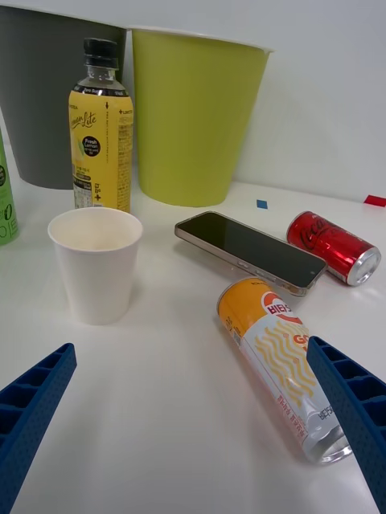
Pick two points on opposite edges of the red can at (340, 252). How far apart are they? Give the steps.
Real span ~ 11.3 cm
Opposite edges: (291, 222), (373, 272)
Span in pixels = sqrt((373 - 291)**2 + (272 - 222)**2) = 96 px
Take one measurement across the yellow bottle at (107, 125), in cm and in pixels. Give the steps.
Real span ~ 6.2 cm
Opposite edges: (69, 125), (133, 125)
Span in pixels = 133 - 69 = 64 px
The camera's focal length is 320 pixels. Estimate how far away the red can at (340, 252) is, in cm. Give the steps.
Distance = focal length * real span / span in pixels = 320 * 11.3 / 96 = 37.7 cm
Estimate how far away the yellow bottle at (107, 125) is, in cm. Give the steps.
Distance = focal length * real span / span in pixels = 320 * 6.2 / 64 = 31.0 cm
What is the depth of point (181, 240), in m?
0.414
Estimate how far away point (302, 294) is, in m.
0.291
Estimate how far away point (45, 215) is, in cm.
42.1
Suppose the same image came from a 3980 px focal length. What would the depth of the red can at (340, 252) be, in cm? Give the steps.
Distance = focal length * real span / span in pixels = 3980 * 11.3 / 96 = 468.5 cm
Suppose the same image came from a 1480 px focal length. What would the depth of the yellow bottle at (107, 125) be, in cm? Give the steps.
Distance = focal length * real span / span in pixels = 1480 * 6.2 / 64 = 143.4 cm
